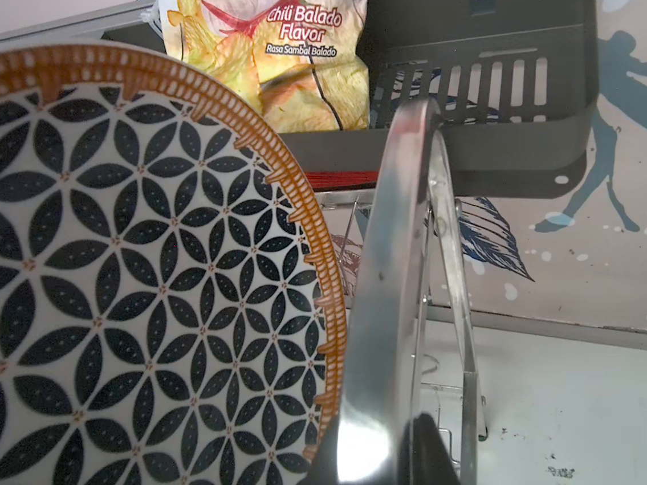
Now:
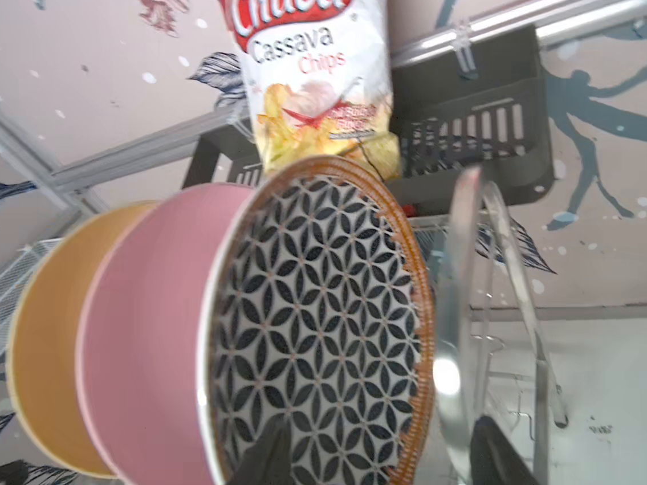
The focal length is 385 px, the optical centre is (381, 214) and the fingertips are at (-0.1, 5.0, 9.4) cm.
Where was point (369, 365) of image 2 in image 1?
[244, 405]
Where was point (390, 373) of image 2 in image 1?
[278, 414]
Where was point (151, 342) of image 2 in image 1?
out of view
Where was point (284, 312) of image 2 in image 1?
[62, 336]
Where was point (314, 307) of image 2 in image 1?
[142, 322]
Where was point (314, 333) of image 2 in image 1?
[137, 369]
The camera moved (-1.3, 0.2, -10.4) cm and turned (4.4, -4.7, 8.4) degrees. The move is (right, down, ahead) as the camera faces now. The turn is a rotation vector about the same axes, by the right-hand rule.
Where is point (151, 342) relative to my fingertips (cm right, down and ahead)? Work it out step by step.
Same point in image 1: out of view, so can't triangulate
Estimated depth: about 23.2 cm
Right of the camera: about -13.9 cm
Down from the camera: about 7.2 cm
From the fingertips = (right, down, depth) - fingertips = (-13.9, 7.2, 23.2) - (-0.1, 5.0, 9.4) = (-13.8, 2.2, 13.8) cm
Between the fingers? no
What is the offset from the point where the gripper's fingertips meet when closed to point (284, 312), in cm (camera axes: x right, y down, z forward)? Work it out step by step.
Same point in image 1: (62, 336)
Lens distortion: small
Corrected for the turn = (62, 336) rotated by (-4.4, 4.7, -8.4) degrees = (125, 403)
Disparity in x = 125 - 284 = -159 px
Pixels from centre = 125 - 381 = -256 px
Depth = (focal length * move right - pixels from centre * move ahead) / disparity = (385 * (-1.3) - (-256) * (-10.4)) / (-159) = (-500.5 - 2662.4) / (-159) = -3162.9 / (-159) = 19.9 cm
Right of the camera: about -5.1 cm
Down from the camera: about 4.7 cm
From the fingertips = (right, down, depth) - fingertips = (-5.1, 4.7, 19.9) - (-0.1, 5.0, 9.4) = (-5.0, -0.3, 10.5) cm
Between the fingers? no
